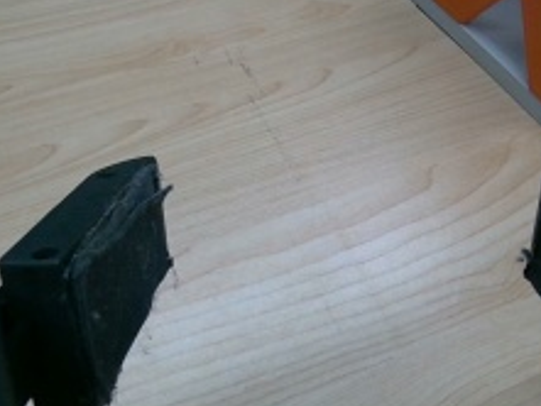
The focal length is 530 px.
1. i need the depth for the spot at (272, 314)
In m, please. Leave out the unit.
0.23
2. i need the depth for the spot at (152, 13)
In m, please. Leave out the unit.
0.38
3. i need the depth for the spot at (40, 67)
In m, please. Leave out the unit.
0.34
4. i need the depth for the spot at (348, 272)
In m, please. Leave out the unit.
0.24
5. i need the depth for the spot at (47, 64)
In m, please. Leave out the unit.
0.34
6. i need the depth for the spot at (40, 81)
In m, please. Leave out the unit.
0.33
